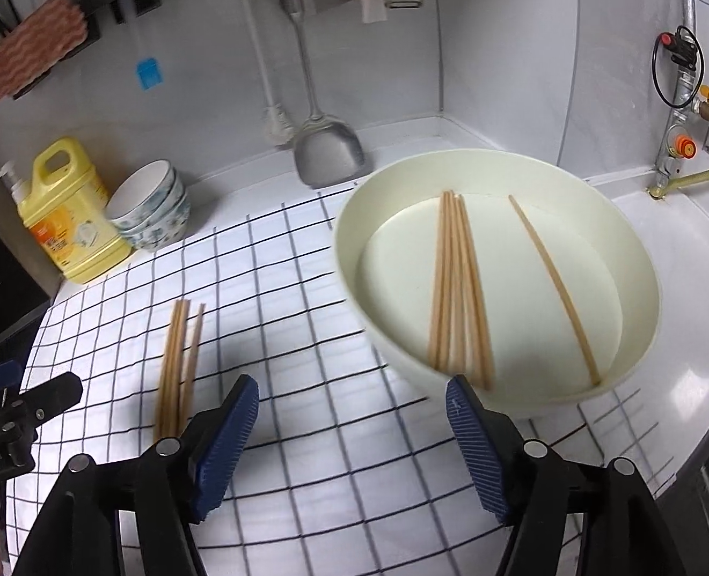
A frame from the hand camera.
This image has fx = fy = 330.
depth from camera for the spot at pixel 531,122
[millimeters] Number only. 330
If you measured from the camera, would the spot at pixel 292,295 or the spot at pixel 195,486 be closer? spot at pixel 195,486
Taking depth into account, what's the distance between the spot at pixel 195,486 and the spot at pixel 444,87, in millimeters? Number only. 598
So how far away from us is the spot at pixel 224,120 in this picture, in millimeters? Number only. 413
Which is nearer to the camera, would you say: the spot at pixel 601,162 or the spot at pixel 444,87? spot at pixel 601,162
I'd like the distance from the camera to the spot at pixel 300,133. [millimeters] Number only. 403
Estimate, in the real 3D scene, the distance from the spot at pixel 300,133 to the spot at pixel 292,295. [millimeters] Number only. 228
